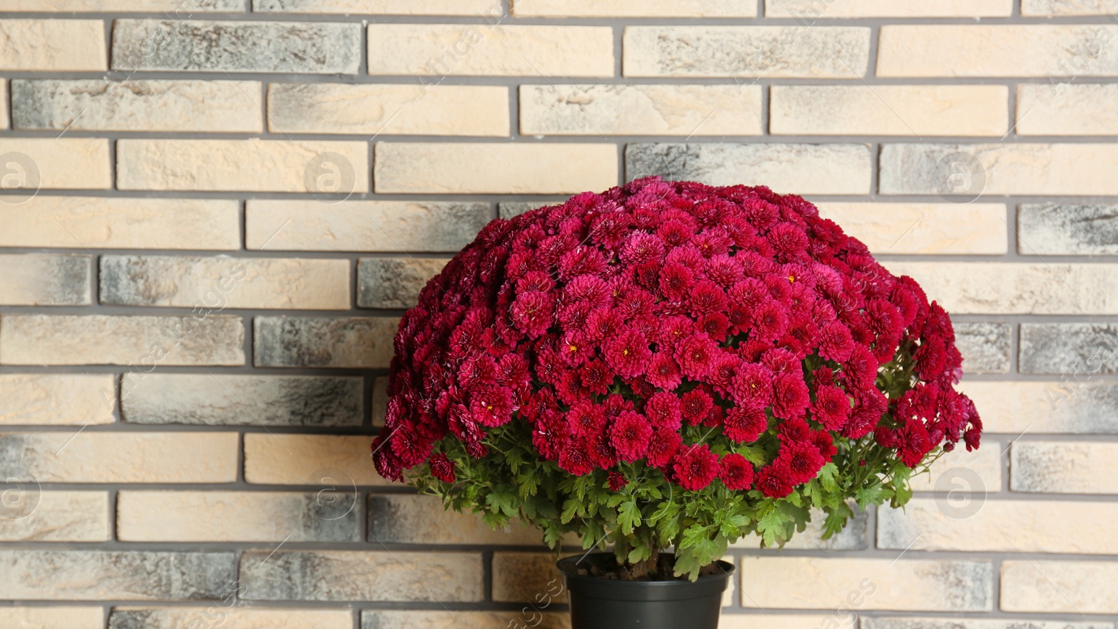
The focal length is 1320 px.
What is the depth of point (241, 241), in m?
1.28
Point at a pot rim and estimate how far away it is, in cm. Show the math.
Pixel: (644, 583)
Endpoints: (559, 571), (727, 584)
Apparent size = √((727 − 559)² + (584 − 571)²) = 169 px
True size ≈ 13.8 cm
Depth = focal length × true size ÷ apparent size = 1320 × 13.8 ÷ 169 = 107.8 cm
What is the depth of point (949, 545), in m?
1.28
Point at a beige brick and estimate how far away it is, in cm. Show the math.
Pixel: (748, 50)
Endpoints: (624, 50), (866, 53)
Apparent size = √((866 − 624)² + (53 − 50)²) = 242 px
True size ≈ 23.3 cm
Depth = focal length × true size ÷ apparent size = 1320 × 23.3 ÷ 242 = 127.1 cm
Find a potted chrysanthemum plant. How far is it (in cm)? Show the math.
Pixel: (667, 400)
Endpoints: (374, 445), (960, 355)
Apparent size = √((960 − 374)² + (445 − 355)²) = 593 px
True size ≈ 45.1 cm
Depth = focal length × true size ÷ apparent size = 1320 × 45.1 ÷ 593 = 100.4 cm
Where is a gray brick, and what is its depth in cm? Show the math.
Pixel: (135, 105)
Endpoints: (12, 102), (258, 107)
Apparent size = √((258 − 12)² + (107 − 102)²) = 246 px
True size ≈ 24.0 cm
Depth = focal length × true size ÷ apparent size = 1320 × 24.0 ÷ 246 = 128.8 cm
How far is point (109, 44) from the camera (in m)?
1.28
